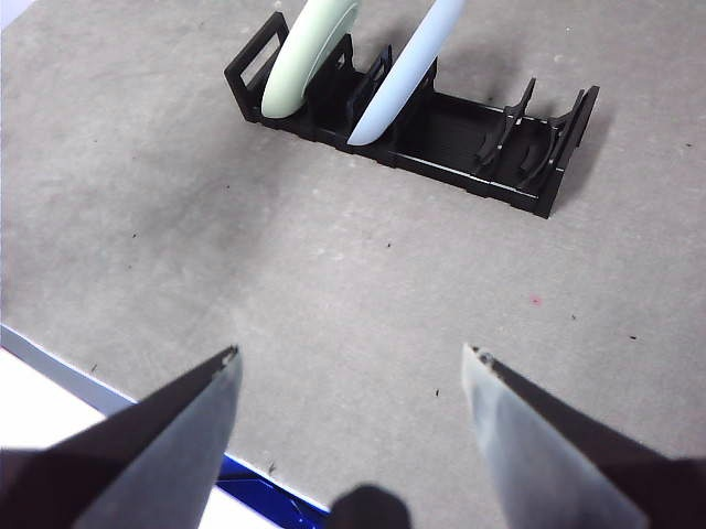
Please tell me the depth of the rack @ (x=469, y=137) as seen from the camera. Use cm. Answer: About 57.9 centimetres
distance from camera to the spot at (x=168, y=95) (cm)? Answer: About 68.7 centimetres
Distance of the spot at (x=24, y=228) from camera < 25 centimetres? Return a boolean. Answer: False
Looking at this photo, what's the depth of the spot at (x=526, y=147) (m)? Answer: About 0.560 metres
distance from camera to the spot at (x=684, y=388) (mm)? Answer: About 432 millimetres
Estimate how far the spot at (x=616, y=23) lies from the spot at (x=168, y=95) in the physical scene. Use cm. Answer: About 60.1 centimetres
